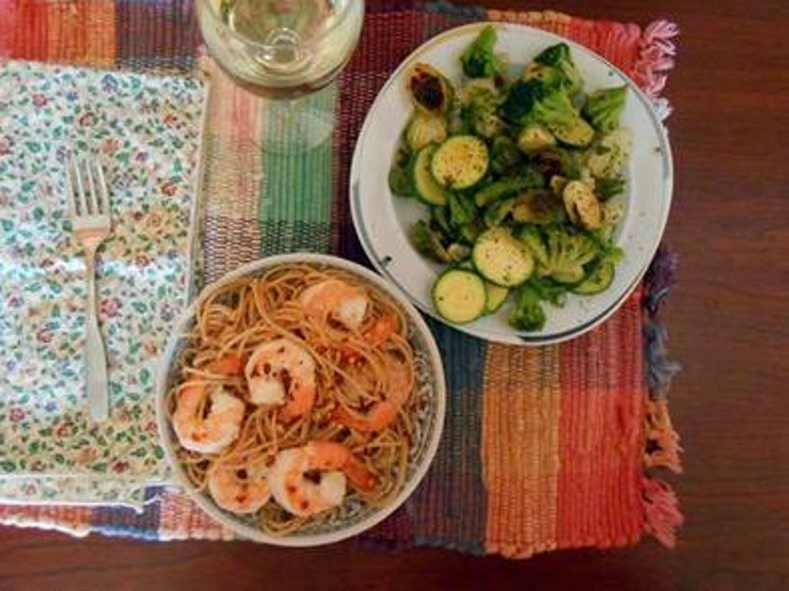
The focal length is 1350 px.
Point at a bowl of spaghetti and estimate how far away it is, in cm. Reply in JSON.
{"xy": [301, 399], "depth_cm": 79.6}
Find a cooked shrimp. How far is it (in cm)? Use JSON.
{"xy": [317, 477], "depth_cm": 79.1}
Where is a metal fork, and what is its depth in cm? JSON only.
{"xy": [91, 241], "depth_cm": 85.2}
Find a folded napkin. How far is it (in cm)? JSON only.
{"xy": [51, 285], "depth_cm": 85.2}
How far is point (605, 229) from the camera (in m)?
0.84
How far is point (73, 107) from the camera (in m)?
0.87
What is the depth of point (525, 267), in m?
0.82
